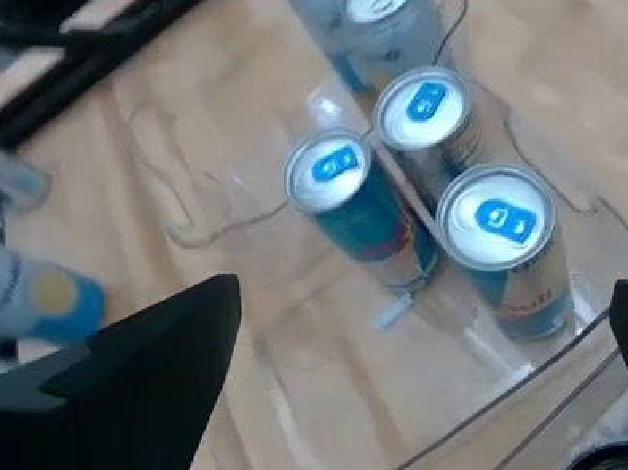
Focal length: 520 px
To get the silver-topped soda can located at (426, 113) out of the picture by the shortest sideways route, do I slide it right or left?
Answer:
right
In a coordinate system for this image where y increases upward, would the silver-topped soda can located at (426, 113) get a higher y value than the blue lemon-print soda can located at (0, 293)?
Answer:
yes
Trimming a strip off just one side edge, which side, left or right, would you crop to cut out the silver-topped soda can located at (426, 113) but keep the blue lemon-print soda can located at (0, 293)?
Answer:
right
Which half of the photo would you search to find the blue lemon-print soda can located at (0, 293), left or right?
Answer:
left
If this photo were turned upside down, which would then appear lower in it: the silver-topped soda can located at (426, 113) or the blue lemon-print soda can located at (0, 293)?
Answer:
the silver-topped soda can
